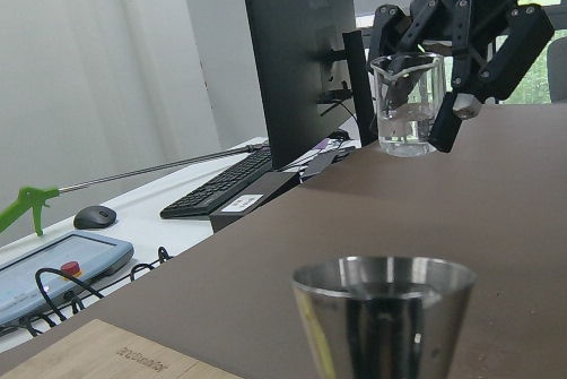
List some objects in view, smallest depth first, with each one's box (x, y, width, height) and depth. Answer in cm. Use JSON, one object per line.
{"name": "black box", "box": [209, 172, 90, 60], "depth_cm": 109.4}
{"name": "black computer mouse", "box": [73, 205, 43, 25], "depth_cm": 120.7}
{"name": "black keyboard", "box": [159, 146, 113, 72], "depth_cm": 125.0}

